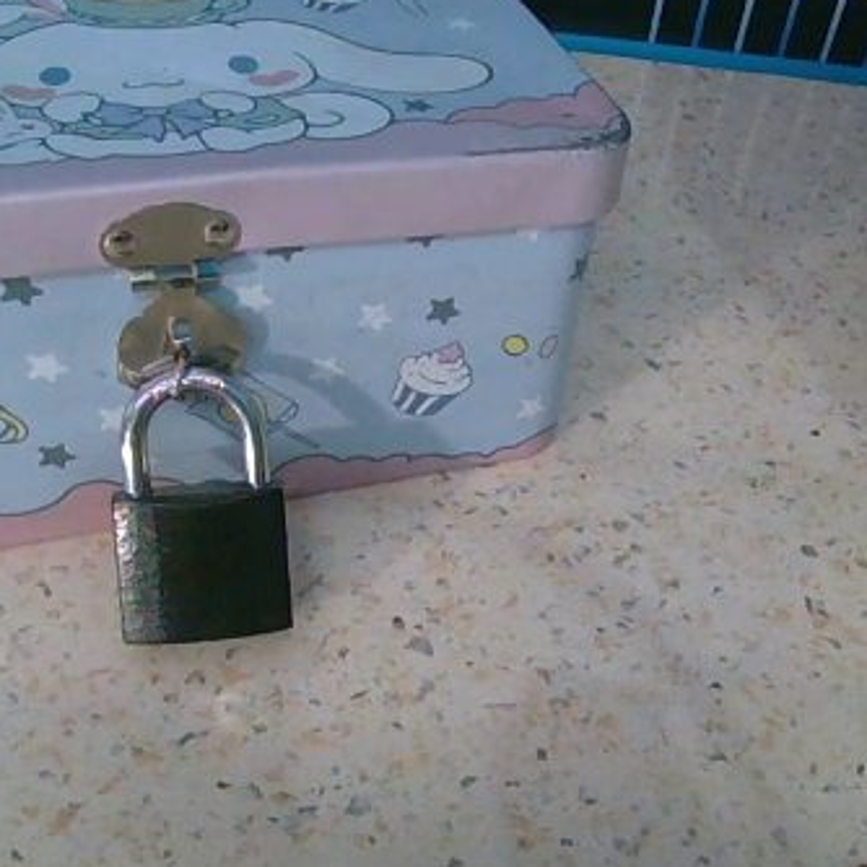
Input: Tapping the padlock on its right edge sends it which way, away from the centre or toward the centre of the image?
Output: Away from the centre
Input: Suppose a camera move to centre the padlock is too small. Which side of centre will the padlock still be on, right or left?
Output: Left
